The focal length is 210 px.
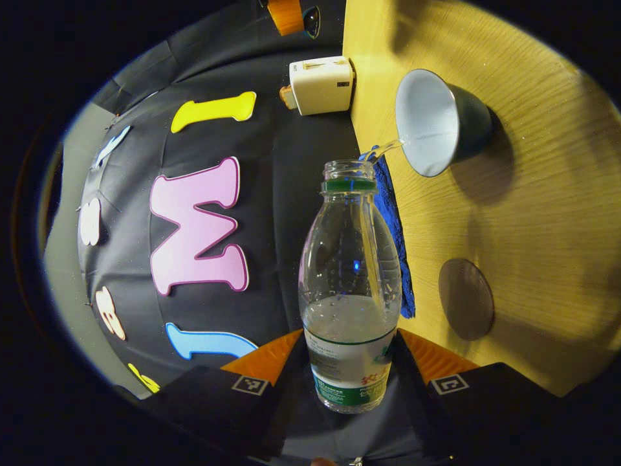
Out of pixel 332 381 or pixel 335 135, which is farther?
pixel 335 135

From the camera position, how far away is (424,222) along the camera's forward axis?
0.208 meters

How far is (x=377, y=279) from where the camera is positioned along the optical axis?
0.090 meters

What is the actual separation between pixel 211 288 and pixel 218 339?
0.480ft

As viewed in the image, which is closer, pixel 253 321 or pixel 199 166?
pixel 253 321

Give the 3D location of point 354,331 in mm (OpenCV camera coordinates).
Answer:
(19, 53, 88)

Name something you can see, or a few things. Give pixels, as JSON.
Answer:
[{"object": "teacup", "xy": [438, 123]}, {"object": "coaster", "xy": [466, 299]}, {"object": "water bottle", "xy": [349, 285]}, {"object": "blue towel", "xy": [391, 226]}]

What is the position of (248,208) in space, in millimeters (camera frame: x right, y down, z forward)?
(-148, -66, 481)

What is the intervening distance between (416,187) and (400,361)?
0.661 feet

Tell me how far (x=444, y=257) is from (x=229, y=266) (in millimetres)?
425

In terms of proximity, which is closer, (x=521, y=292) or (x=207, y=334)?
(x=521, y=292)

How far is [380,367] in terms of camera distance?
94mm

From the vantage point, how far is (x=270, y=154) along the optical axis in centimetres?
50.9

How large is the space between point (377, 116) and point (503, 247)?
1.194 ft

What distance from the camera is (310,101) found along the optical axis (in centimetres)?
46.1

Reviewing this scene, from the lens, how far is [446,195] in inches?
5.92

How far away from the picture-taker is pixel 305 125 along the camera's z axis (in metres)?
0.531

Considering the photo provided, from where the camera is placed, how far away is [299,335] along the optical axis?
0.403ft
